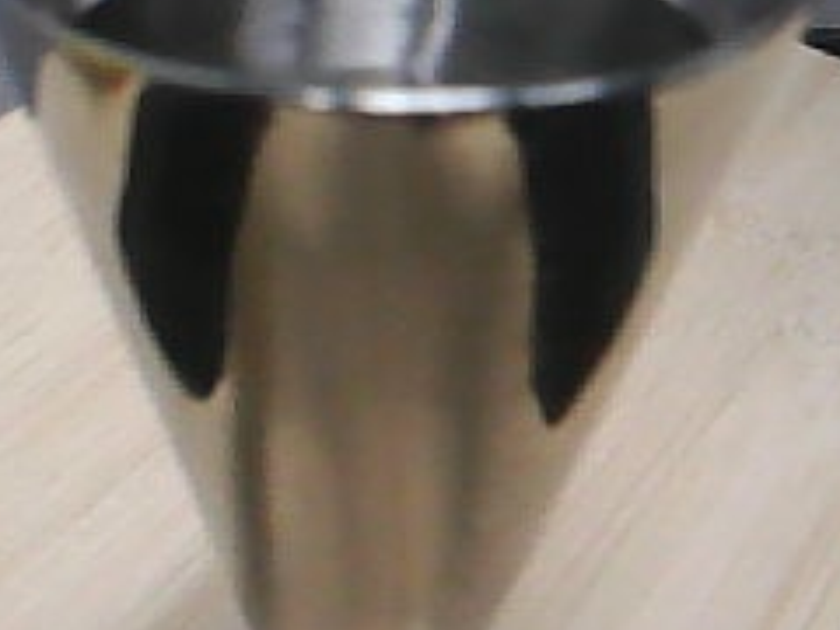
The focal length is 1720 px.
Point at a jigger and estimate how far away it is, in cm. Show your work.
Pixel: (390, 54)
Opposite edges: (31, 106), (613, 375)
Size in pixels = sqrt((613 - 31)**2 + (375 - 106)**2) = 641 px
Real size ~ 3.6 cm
Depth = focal length * real size / size in pixels = 1720 * 3.6 / 641 = 9.7 cm
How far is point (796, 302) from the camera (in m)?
0.263
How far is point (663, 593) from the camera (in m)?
0.210
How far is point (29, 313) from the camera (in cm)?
25.6
